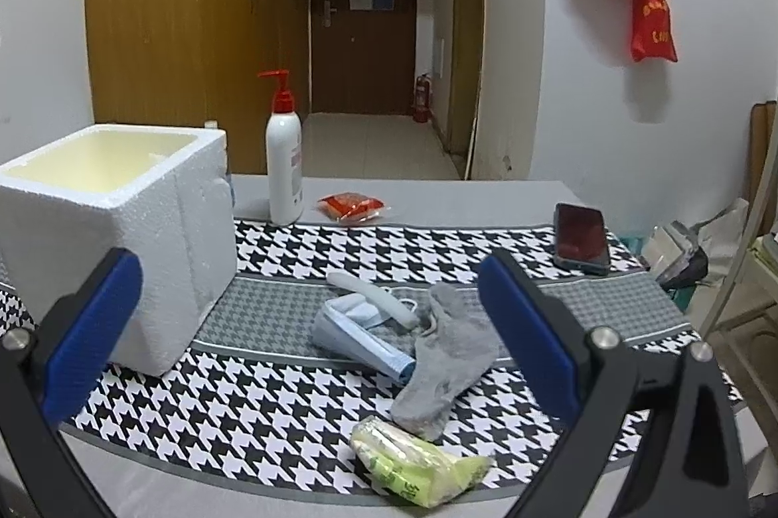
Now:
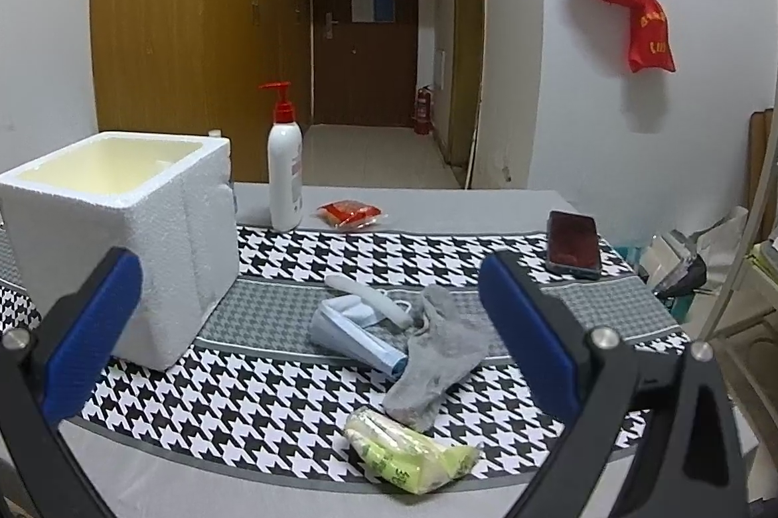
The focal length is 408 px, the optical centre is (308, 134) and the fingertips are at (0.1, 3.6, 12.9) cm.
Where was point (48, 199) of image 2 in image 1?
[35, 198]
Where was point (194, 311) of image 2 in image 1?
[191, 311]
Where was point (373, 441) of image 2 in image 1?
[381, 453]
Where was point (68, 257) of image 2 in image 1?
[58, 257]
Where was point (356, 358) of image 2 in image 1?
[360, 361]
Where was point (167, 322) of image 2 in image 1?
[164, 322]
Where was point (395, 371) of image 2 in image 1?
[403, 375]
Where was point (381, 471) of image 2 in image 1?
[389, 484]
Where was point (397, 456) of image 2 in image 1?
[407, 469]
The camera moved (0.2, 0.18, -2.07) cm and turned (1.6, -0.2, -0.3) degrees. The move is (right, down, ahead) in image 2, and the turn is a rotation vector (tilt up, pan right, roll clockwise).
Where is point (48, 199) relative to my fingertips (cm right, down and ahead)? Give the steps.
In image 1: (35, 198)
Lens distortion: too large to triangulate
Depth by eye ≈ 26.1 cm
Right of the camera ≈ -19.7 cm
Down from the camera ≈ 4.9 cm
From the fingertips = (right, down, depth) - fingertips = (-19.7, 4.9, 26.1) - (0.1, 3.6, 12.9) = (-19.8, 1.3, 13.2) cm
Between the fingers? no
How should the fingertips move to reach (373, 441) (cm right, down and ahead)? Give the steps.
In image 1: (381, 453)
Lens distortion: too large to triangulate
Depth by eye ≈ 20.4 cm
Right of the camera ≈ 4.1 cm
Down from the camera ≈ 19.7 cm
From the fingertips = (right, down, depth) - fingertips = (4.1, 19.7, 20.4) - (0.1, 3.6, 12.9) = (4.0, 16.1, 7.5) cm
Between the fingers? no
